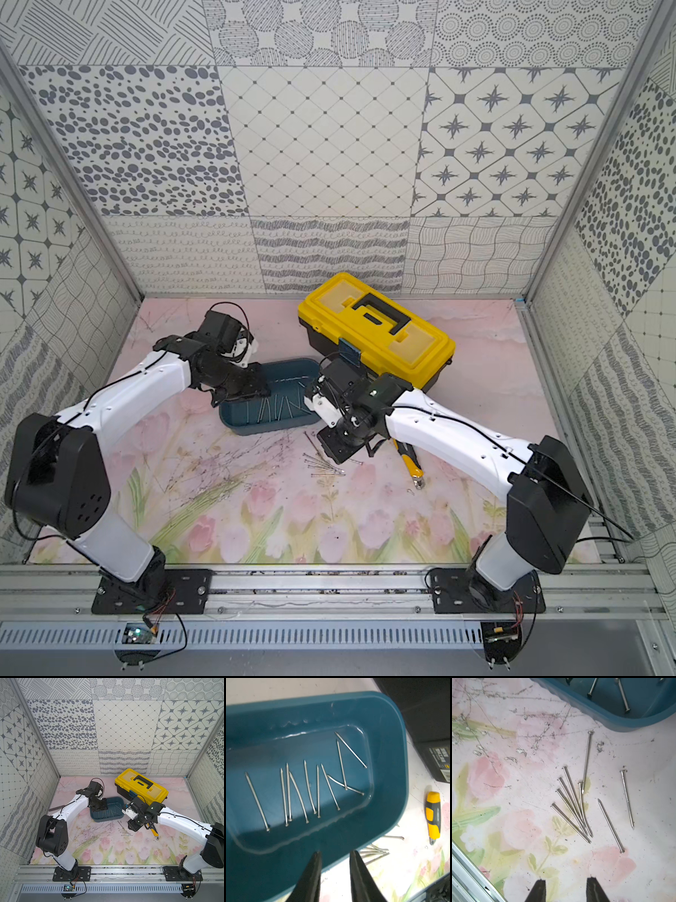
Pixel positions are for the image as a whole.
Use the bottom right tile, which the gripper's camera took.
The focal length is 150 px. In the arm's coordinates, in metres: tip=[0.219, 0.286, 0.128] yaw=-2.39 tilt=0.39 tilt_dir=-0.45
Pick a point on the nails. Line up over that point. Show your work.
Nails: pixel (610, 826)
Going straight down, the gripper lands at: (578, 829)
Gap right in the image ≈ 0.044 m
Gap up in the image ≈ 0.009 m
Image right, in the arm's axes = (cos(yaw), sin(yaw)) = (cos(-2.39), sin(-2.39)) = (-0.731, -0.683)
Image up, in the arm's axes = (-sin(yaw), cos(yaw)) = (0.683, -0.731)
Move = gap right × image right + gap up × image up = 0.044 × (-0.731, -0.683) + 0.009 × (0.683, -0.731) = (-0.026, -0.037) m
New position = tip + move = (0.219, 0.286) + (-0.026, -0.037) = (0.193, 0.249) m
Distance to move = √((-0.026)² + (-0.037)²) = 0.045 m
Lined up already (within 0.02 m)? 0.045 ≥ 0.02, so no
